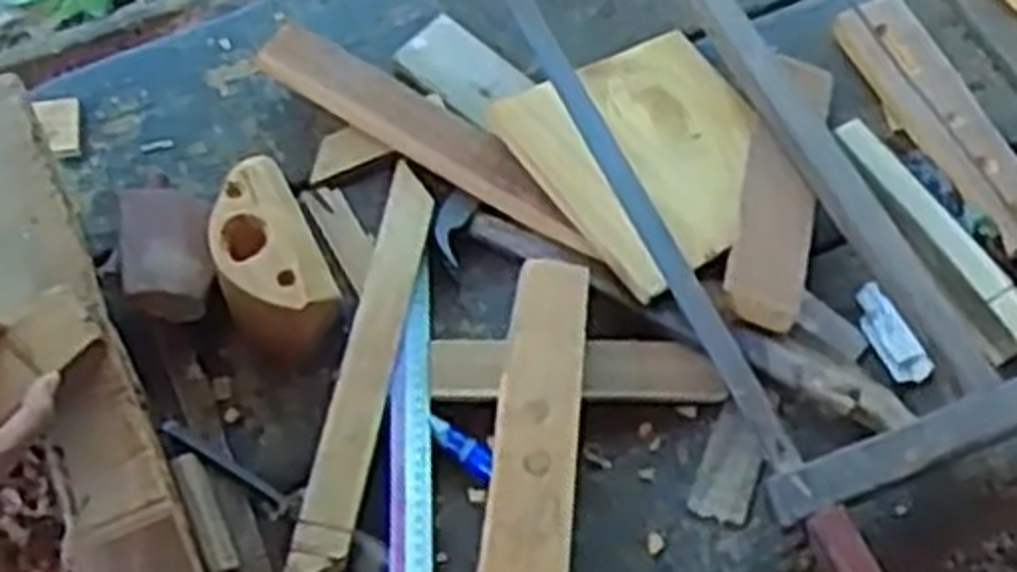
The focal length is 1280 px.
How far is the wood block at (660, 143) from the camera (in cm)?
102.0
